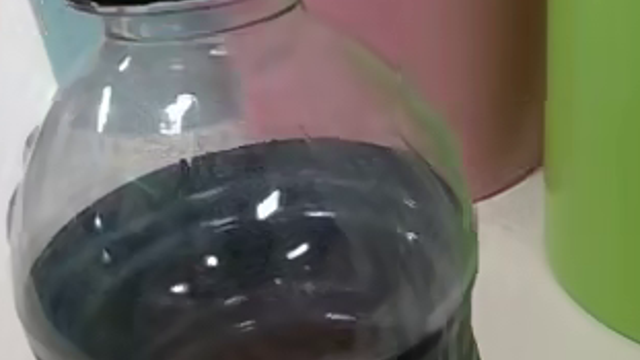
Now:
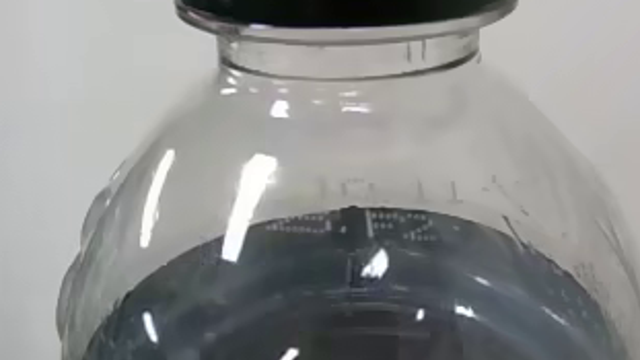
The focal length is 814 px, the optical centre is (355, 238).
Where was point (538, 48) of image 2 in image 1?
out of view
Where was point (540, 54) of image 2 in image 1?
out of view
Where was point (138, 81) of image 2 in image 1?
out of view
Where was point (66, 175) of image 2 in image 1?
out of view
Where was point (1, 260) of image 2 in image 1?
out of view
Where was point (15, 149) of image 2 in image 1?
out of view
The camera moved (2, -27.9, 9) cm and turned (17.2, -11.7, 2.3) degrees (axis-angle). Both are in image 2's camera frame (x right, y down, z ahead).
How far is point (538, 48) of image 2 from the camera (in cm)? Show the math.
Same point in image 1: out of view, so can't triangulate
Depth ≈ 27.4 cm
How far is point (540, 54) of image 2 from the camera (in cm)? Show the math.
Same point in image 1: out of view, so can't triangulate
Depth ≈ 27.4 cm
